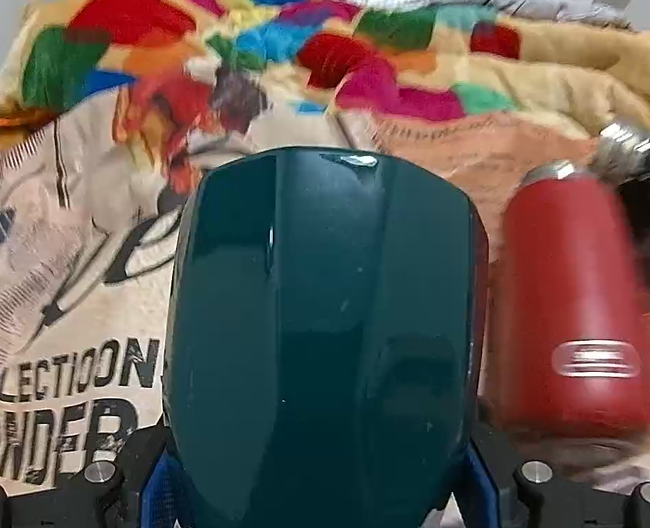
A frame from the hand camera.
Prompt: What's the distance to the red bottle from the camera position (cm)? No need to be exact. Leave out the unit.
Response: 12

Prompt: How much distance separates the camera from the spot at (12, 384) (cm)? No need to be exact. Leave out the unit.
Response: 19

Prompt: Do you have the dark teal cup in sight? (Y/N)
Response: Y.

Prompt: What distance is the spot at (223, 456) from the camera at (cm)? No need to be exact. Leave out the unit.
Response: 7

